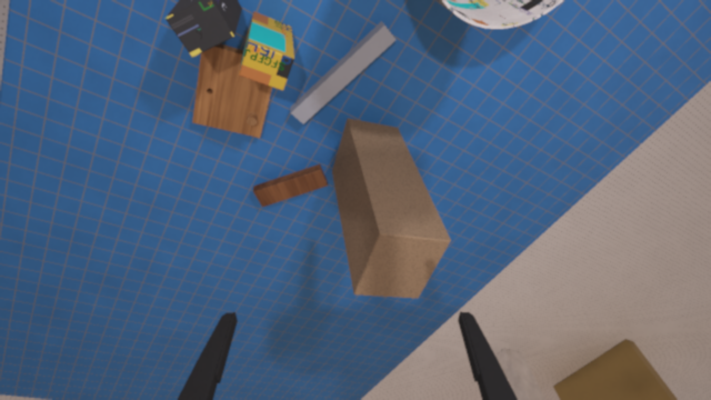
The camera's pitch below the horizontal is 50°.
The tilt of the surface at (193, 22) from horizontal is 0°.
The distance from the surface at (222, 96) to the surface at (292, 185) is 11.7cm.
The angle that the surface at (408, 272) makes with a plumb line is 90°.
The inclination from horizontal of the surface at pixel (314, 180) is 0°.
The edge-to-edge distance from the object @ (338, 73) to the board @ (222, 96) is 2.2cm.
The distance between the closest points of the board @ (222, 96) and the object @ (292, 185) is 5.6cm.
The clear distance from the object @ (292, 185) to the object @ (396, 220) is 0.9cm.
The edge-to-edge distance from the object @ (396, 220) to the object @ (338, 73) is 3.1cm.
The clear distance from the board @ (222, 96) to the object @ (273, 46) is 0.7cm.
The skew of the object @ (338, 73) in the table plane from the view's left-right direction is 41°.
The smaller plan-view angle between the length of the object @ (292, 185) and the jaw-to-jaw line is 17°.
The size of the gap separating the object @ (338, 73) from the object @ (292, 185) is 5.7cm.
